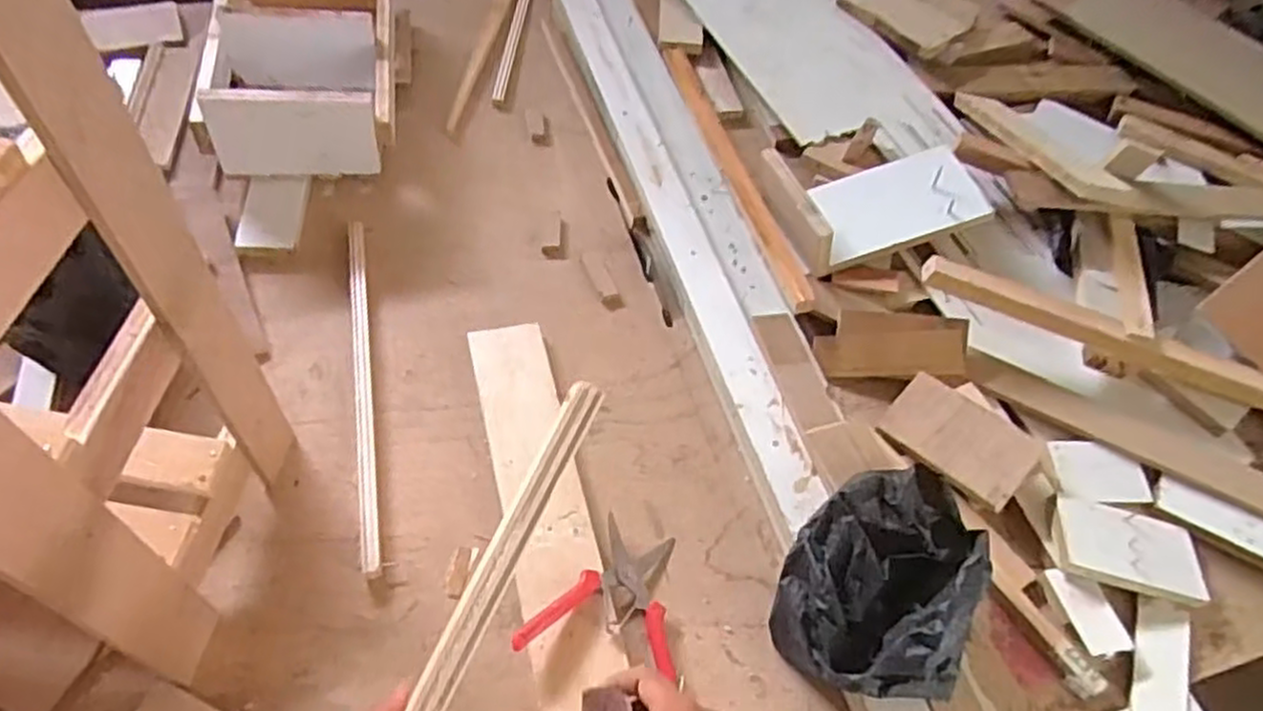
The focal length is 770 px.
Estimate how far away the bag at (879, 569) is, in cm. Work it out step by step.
Edges: (879, 469), (879, 698)
Physical size ~ 20.3 cm
Size in the image = 698 - 469 = 229 px
Distance = focal length * physical size / size in the image = 770 * 20.3 / 229 = 68.3 cm
